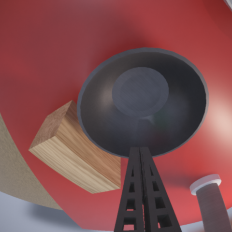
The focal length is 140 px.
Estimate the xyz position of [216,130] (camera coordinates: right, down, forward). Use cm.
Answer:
(16.2, 2.3, 19.1)

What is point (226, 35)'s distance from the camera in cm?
10.7

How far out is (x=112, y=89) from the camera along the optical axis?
0.150 meters

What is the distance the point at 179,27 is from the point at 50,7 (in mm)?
127

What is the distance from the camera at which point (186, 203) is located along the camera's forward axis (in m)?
0.425

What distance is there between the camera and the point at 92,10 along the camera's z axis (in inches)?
4.15

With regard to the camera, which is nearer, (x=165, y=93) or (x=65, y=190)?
(x=165, y=93)

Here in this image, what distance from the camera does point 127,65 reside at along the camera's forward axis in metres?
0.130

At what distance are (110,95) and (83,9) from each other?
0.093 m

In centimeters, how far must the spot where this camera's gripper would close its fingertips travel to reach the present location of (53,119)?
10.6

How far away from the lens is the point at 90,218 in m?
0.547

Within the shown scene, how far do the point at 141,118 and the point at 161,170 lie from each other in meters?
0.148

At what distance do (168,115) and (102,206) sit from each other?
39.9cm

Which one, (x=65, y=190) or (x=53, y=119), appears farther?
(x=65, y=190)

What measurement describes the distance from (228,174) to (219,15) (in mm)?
403

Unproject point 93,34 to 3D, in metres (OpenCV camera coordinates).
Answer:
(-0.023, -0.077, 0.121)

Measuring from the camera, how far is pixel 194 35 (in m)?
0.114

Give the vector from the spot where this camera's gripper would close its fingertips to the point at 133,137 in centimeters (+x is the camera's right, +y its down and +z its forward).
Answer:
(0.5, -0.1, 7.0)

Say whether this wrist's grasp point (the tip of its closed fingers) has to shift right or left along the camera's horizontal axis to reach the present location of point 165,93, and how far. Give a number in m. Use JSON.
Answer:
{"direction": "right", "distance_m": 0.039}

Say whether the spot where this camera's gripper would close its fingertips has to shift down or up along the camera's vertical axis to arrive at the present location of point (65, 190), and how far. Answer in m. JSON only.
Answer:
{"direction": "down", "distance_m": 0.172}

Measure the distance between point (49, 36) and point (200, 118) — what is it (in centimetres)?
17.1

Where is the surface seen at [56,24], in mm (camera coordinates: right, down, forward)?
(-59, -89, 113)

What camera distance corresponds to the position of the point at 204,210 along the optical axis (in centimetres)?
24.1

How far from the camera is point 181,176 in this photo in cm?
27.8
